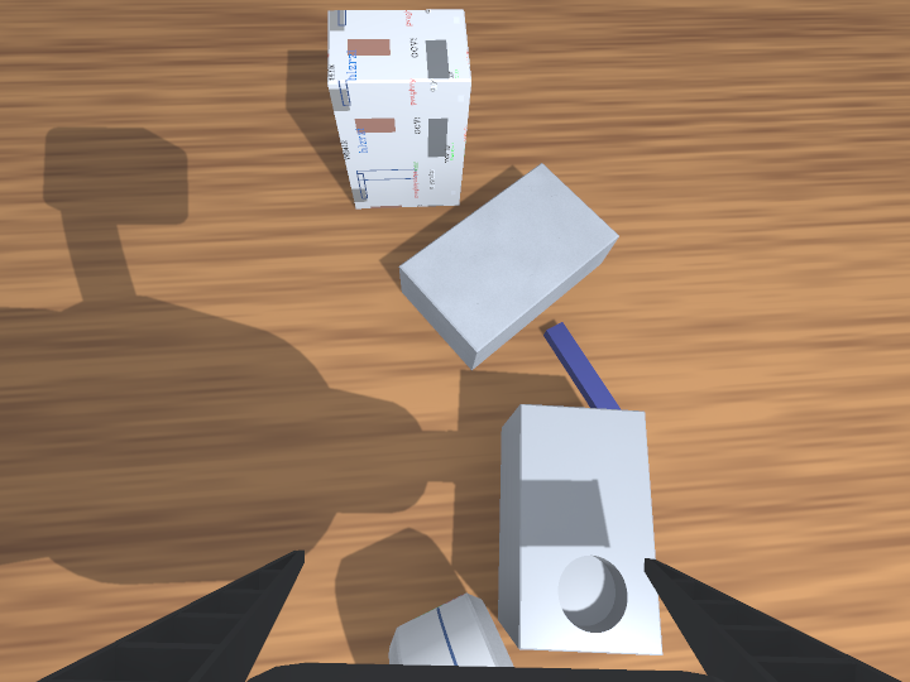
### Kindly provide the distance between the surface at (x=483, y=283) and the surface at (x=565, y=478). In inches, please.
Approx. 4 in.

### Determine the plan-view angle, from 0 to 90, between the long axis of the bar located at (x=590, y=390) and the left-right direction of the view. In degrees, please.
Approx. 60 degrees.

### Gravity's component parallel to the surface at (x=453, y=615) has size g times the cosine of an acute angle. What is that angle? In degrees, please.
Approx. 17 degrees.

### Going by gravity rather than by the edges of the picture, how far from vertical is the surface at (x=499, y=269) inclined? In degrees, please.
Approx. 90 degrees.

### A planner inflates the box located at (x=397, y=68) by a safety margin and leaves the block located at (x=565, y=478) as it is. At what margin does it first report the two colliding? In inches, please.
Approx. 5 in.

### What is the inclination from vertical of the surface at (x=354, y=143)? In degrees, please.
Approx. 0 degrees.

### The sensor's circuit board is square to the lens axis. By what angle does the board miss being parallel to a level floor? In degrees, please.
Approx. 19 degrees.

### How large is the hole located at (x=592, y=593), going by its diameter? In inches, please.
Approx. 1 in.

